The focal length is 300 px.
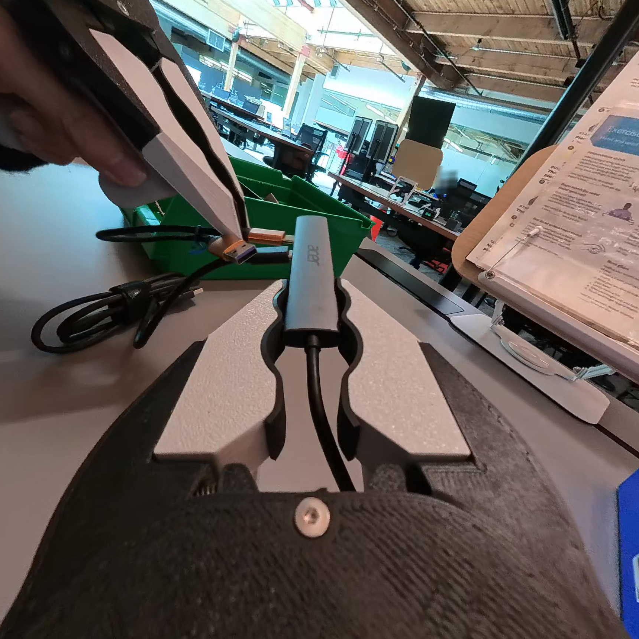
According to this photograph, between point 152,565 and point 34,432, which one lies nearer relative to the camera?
point 152,565

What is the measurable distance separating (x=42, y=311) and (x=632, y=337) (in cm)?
55.4

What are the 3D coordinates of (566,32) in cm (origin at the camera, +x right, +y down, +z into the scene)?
(301.3, -352.3, 360.7)

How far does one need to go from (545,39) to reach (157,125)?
658.9 cm

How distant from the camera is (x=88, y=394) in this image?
0.177 m

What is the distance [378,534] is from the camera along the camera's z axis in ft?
0.162

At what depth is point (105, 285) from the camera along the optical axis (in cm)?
26.0

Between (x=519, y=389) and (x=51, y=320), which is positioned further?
(x=519, y=389)

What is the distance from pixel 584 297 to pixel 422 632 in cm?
44.6

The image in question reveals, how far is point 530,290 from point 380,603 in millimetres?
437

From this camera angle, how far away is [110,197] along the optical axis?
15.7 cm

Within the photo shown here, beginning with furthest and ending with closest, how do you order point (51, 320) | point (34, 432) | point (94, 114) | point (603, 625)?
point (51, 320) > point (34, 432) > point (94, 114) > point (603, 625)

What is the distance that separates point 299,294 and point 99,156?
119 millimetres

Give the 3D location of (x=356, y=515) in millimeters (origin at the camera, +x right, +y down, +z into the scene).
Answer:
(6, 32, 51)

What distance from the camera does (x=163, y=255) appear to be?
277 millimetres

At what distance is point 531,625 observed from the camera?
4.2 cm

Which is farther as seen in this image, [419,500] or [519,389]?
[519,389]

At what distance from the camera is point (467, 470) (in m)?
0.062

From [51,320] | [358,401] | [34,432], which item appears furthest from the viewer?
[51,320]

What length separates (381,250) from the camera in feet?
2.475

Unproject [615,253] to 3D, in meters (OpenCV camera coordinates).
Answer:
(0.355, -0.080, 0.366)

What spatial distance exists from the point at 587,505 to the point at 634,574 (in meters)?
0.064

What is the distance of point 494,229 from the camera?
1.416 feet
